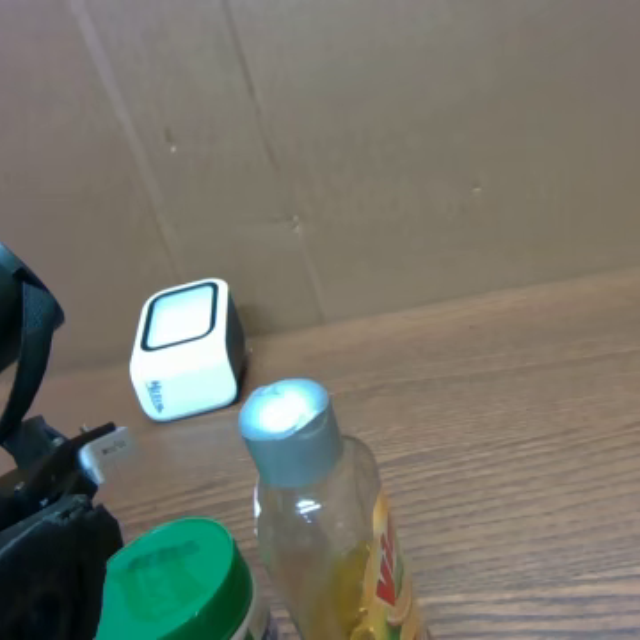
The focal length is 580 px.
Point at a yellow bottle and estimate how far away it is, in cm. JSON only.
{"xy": [328, 532], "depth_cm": 19.4}
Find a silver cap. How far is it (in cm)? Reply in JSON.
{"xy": [288, 424], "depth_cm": 18.3}
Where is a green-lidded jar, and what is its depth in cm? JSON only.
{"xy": [182, 589], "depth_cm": 23.5}
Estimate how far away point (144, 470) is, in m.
0.47
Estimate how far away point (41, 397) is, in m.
0.65
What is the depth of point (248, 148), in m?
0.58
